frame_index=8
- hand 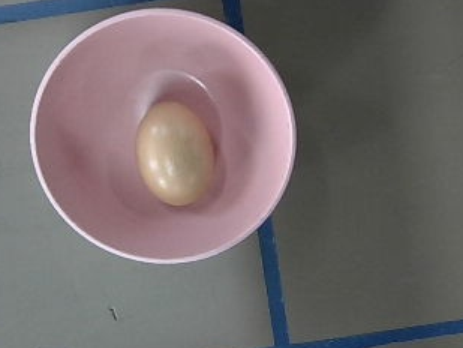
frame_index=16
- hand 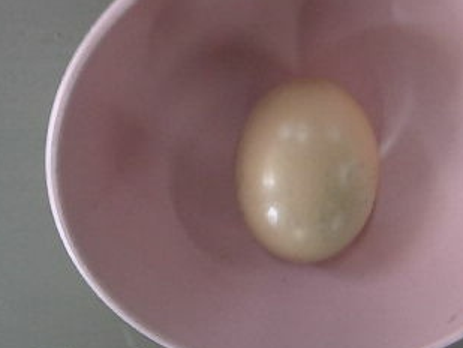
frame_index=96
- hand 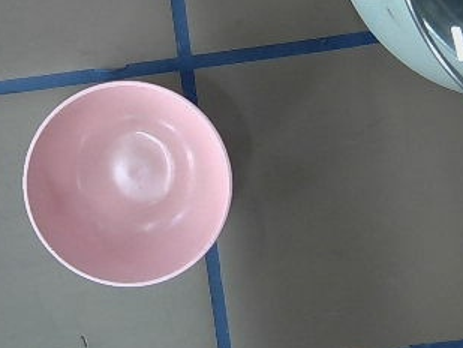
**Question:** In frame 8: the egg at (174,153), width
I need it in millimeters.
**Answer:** 43 millimeters

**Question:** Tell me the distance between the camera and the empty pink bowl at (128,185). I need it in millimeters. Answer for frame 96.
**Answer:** 495 millimeters

